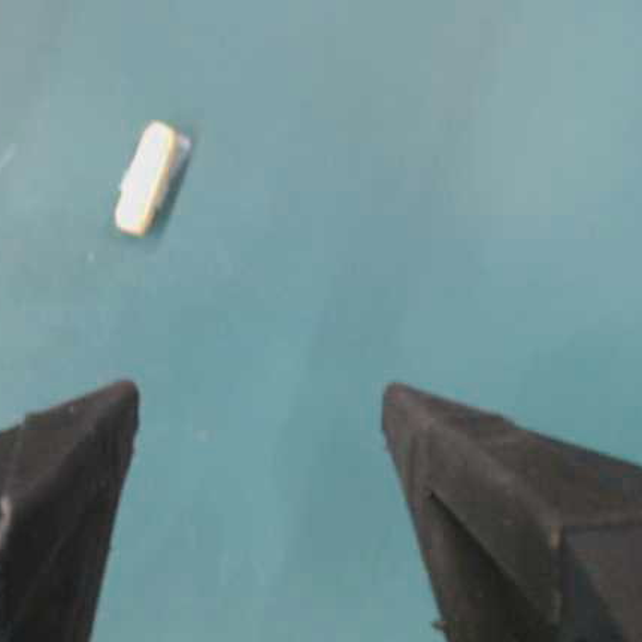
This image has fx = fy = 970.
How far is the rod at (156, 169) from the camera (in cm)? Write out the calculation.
Actual size ≈ 2.5 cm
Edges: (130, 236), (174, 125)
Size in pixels = sqrt((174 - 130)^2 + (236 - 125)^2) = 119 px
Depth = focal length * actual size / size in pixels = 970 * 2.5 / 119 = 20.4 cm
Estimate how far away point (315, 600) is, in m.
0.21
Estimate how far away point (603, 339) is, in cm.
21.7
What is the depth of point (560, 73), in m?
0.22
